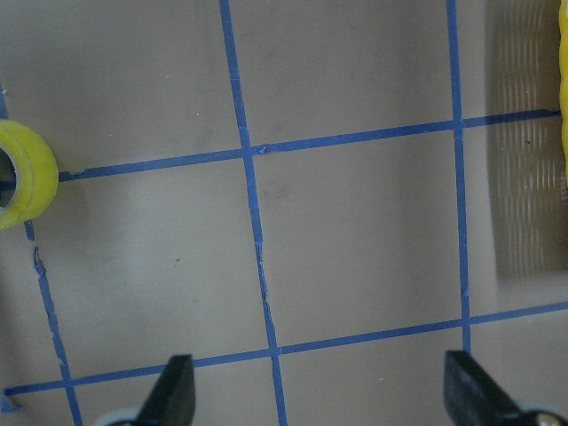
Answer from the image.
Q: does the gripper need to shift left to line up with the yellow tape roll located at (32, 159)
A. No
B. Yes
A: B
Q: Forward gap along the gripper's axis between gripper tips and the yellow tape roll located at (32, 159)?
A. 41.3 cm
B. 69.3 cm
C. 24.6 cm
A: C
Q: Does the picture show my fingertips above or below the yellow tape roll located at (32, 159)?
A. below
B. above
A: A
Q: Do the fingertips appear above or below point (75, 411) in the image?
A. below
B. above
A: B
